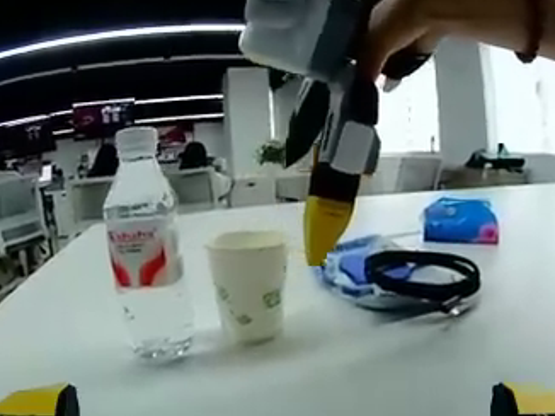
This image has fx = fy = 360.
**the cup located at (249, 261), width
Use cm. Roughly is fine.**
5 cm.

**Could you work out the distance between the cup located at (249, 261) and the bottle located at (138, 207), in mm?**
90 mm.

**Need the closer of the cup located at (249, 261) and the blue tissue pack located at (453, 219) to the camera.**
The cup.

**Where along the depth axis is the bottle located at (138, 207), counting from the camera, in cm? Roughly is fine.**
23 cm.

